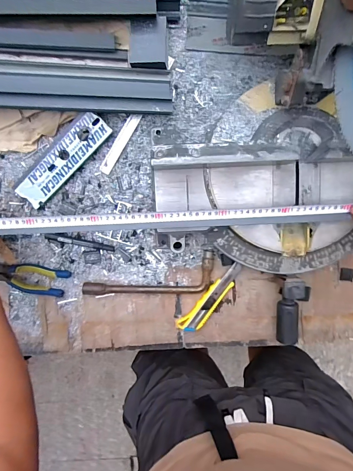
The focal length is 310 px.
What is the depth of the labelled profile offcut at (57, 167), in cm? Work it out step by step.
Edge pixels: (100, 117), (23, 198)
Real size across the line of sight ≈ 20.8 cm
Size in the image = √((100 - 23)² + (198 - 117)²) = 112 px
Depth = focal length · real size / size in the image = 310 · 20.8 / 112 = 57.6 cm
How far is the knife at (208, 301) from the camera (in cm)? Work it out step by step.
Edge pixels: (241, 266), (178, 329)
Real size across the line of sight ≈ 17.4 cm
Size in the image = √((241 - 178)² + (329 - 266)²) = 89 px
Depth = focal length · real size / size in the image = 310 · 17.4 / 89 = 60.6 cm
